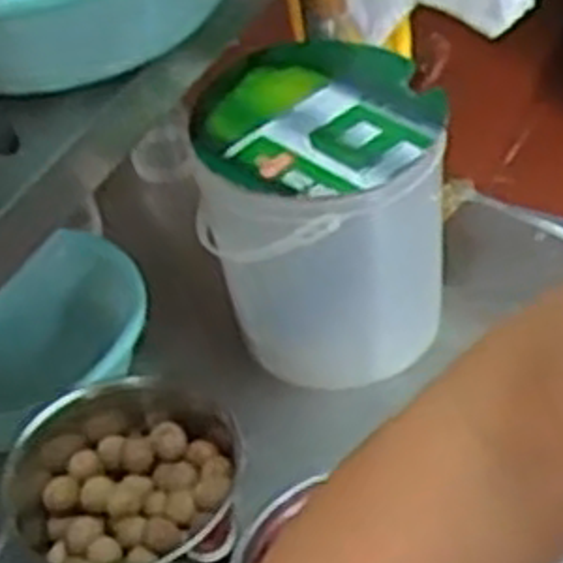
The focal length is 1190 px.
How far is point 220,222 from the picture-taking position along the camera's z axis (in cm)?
83.0

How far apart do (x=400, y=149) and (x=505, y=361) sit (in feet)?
1.264

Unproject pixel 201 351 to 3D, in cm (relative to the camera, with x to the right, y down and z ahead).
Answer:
(-6.7, 5.9, 101.1)

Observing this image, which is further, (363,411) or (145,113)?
(363,411)

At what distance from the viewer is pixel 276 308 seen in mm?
857

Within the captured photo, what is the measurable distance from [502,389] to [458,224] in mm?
563

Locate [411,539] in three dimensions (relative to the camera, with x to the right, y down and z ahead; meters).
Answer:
(0.049, 0.097, 0.449)

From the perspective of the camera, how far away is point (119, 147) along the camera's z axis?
0.840m

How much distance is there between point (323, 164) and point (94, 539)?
0.949 ft

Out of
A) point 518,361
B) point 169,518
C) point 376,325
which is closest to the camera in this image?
point 518,361

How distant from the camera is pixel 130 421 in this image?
0.851 m

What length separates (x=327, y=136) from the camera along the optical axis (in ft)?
2.689

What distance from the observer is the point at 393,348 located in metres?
0.900

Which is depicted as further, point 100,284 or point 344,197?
point 100,284

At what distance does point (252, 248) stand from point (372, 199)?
3.69 inches

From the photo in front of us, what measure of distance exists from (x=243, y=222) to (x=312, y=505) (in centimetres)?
37.2

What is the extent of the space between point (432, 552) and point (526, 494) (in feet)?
0.140

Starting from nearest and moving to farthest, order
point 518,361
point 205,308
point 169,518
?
point 518,361 < point 169,518 < point 205,308

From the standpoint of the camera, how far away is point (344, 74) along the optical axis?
86.5cm

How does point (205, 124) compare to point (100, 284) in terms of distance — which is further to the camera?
point (100, 284)

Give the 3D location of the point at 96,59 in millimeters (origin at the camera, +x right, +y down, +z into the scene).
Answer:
(-109, -132, 714)

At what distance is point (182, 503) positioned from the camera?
772mm

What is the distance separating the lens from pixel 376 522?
1.477 feet
